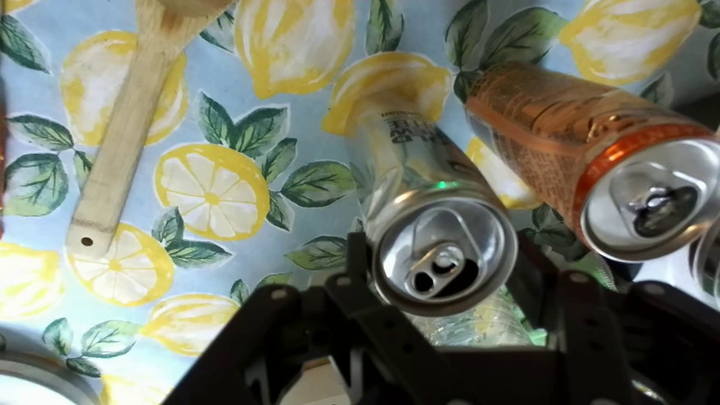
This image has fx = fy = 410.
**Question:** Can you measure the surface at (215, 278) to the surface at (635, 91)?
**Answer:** 13.4 inches

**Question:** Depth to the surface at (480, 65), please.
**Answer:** 10.6 inches

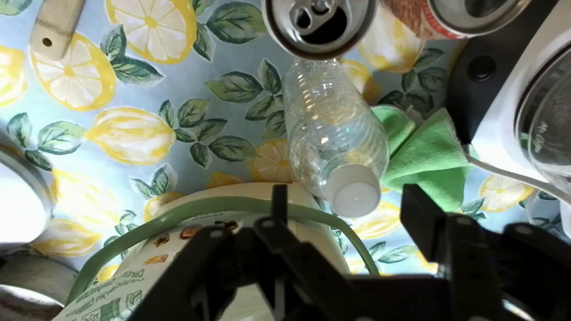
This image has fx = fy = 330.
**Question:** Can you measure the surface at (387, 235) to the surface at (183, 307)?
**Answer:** 16.1 inches

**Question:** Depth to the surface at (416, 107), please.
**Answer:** 13.8 inches

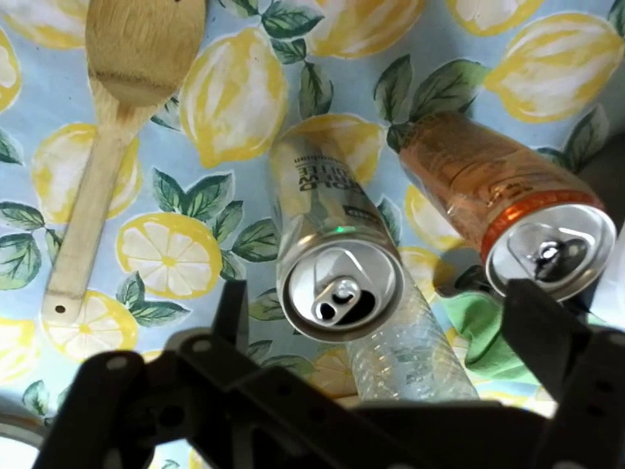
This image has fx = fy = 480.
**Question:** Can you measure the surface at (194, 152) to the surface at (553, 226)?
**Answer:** 8.7 inches

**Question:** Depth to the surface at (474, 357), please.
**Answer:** 16.2 inches

